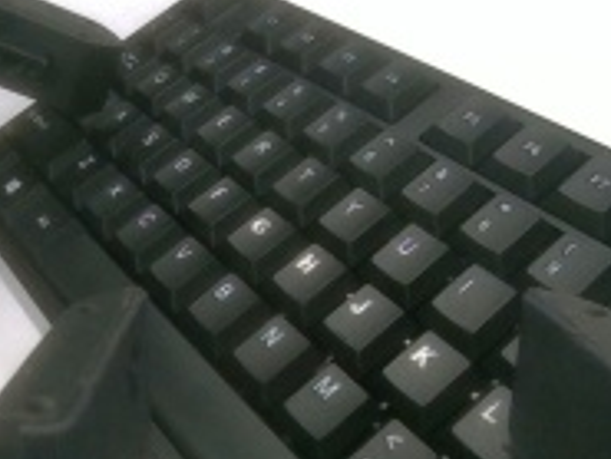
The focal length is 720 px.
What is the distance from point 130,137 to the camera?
0.726ft

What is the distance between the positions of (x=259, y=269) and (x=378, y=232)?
0.03m

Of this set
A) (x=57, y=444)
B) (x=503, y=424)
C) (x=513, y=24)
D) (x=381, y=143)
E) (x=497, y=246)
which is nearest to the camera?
(x=57, y=444)

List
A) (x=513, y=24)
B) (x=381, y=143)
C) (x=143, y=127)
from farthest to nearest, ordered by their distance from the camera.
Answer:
(x=513, y=24)
(x=143, y=127)
(x=381, y=143)

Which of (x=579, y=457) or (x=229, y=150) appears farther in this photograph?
(x=229, y=150)

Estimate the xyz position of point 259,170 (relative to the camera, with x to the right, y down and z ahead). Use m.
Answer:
(-0.013, -0.016, 0.195)

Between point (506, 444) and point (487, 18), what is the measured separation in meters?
0.17

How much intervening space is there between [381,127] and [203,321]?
0.241 feet

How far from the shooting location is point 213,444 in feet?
0.48

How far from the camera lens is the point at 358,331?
15.4cm

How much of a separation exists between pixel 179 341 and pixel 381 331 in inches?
1.88

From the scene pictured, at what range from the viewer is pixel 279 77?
0.22m

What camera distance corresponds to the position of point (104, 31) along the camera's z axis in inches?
8.39

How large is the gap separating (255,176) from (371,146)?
3.2 cm

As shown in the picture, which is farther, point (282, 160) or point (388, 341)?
point (282, 160)

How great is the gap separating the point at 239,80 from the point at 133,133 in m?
0.04

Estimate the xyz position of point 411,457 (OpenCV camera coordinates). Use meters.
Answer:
(0.020, 0.043, 0.133)

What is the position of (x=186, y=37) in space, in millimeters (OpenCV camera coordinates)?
(-41, -65, 249)

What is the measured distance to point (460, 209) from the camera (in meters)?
0.17

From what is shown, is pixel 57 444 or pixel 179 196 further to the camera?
pixel 179 196

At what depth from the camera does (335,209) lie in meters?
0.18

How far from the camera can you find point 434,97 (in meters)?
0.20

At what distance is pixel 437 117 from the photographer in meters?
0.20
